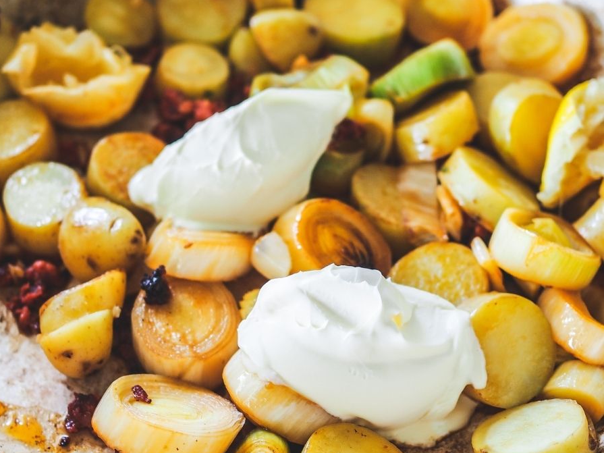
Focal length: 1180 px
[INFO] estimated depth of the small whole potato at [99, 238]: 33cm
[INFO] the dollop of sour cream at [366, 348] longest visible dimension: 6cm
